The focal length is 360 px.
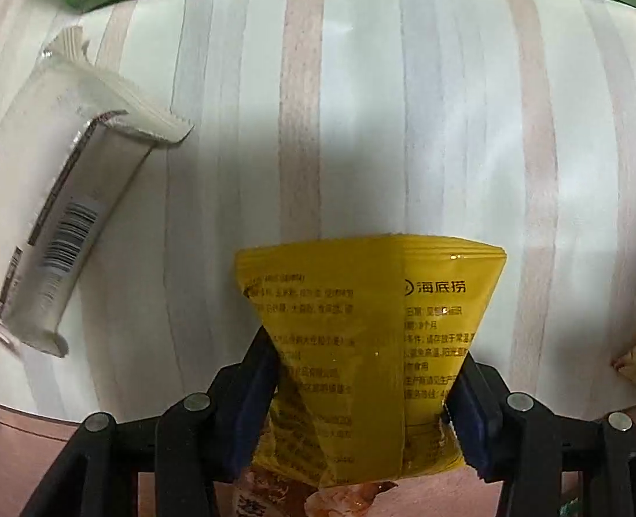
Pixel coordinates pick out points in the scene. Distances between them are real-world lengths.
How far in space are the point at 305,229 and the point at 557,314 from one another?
0.100m

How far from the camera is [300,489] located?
115mm

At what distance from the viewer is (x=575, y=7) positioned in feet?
0.320

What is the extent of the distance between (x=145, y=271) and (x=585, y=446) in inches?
5.78

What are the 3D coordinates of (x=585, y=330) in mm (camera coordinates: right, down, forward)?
(105, 31, 110)

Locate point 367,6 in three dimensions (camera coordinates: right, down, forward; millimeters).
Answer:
(16, -95, 108)

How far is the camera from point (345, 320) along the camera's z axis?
9.0 centimetres

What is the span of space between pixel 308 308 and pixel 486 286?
0.048 m

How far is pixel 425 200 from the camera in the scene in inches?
4.37

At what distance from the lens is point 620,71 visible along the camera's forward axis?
9.7 cm

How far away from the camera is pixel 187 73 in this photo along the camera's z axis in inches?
4.64

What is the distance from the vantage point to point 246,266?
0.325ft

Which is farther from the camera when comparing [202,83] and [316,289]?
[202,83]

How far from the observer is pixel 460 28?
4.12 inches

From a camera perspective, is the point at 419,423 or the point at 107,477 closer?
the point at 107,477

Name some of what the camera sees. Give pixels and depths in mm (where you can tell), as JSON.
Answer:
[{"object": "white wrapped bar", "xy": [58, 217]}, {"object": "yellow packet", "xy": [365, 356], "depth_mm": 90}, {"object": "striped cloth", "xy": [411, 107], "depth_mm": 109}]

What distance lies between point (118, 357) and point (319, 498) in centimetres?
9.6

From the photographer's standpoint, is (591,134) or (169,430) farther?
(591,134)
